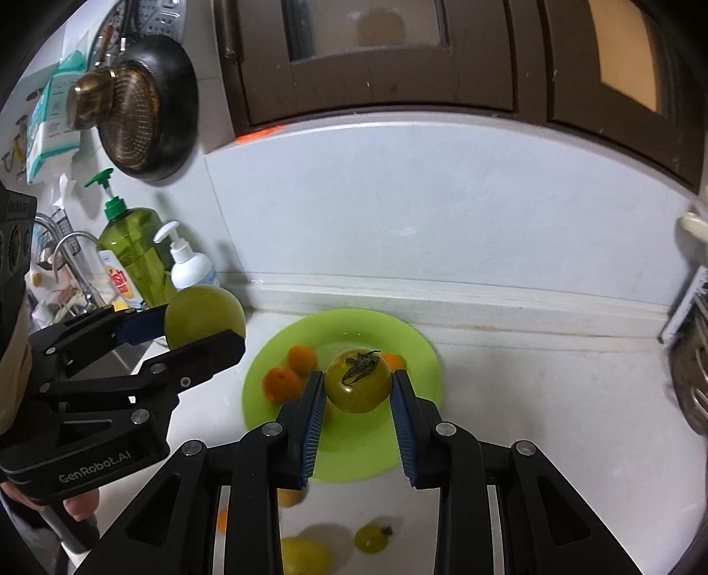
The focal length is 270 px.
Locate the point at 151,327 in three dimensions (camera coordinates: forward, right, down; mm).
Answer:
(128, -123, 13)

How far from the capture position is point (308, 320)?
1.167 feet

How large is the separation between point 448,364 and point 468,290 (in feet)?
0.310

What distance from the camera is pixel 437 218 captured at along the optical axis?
0.883ft

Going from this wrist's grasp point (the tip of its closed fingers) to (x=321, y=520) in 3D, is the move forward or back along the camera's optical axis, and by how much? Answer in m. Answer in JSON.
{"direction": "forward", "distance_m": 0.058}

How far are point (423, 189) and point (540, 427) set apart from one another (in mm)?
281

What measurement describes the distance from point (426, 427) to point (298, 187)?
0.908 feet

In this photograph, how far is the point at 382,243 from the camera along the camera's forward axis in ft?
1.006

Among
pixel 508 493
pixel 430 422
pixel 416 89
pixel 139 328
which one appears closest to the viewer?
pixel 508 493

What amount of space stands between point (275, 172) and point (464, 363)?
311 millimetres

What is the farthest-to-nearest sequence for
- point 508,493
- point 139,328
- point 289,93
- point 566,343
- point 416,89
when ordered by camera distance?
point 566,343
point 289,93
point 416,89
point 139,328
point 508,493

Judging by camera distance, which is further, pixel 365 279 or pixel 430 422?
pixel 365 279

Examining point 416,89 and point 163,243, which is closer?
point 416,89

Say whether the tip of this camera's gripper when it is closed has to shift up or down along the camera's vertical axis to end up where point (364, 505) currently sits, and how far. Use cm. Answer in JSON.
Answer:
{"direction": "down", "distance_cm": 14.4}

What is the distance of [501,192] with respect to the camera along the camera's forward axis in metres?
0.230

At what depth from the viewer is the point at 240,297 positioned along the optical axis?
0.408 m

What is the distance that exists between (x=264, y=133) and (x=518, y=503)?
1.206 feet

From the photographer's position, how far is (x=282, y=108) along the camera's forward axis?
27.2cm

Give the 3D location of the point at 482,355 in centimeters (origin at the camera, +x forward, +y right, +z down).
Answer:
(30.7, 15.4, 6.2)

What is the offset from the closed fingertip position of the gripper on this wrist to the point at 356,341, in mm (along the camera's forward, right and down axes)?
(209, -2, 9)

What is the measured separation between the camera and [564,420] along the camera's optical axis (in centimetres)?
21.9

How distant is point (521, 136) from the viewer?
185 millimetres

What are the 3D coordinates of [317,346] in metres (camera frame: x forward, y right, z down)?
(0.338, -0.051, 0.053)

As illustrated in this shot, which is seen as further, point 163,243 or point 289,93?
point 163,243

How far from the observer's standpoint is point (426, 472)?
0.064 meters

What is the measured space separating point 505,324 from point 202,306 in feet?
1.115

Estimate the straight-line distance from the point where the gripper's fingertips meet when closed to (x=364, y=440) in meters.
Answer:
0.146
